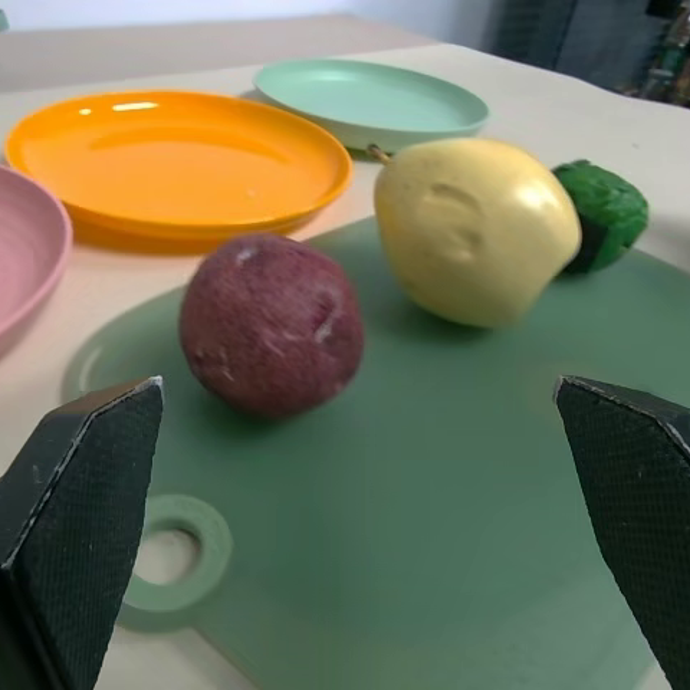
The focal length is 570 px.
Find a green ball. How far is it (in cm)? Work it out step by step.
Position in the image: (611, 204)
Opposite edges: (598, 167), (608, 265)
Size in the image = √((608 − 598)² + (265 − 167)²) = 99 px
Actual size ≈ 4.9 cm
Depth = focal length × actual size ÷ size in the image = 570 × 4.9 ÷ 99 = 28.2 cm
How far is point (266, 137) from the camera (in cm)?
40.3
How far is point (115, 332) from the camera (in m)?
0.222
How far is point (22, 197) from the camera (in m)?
0.276
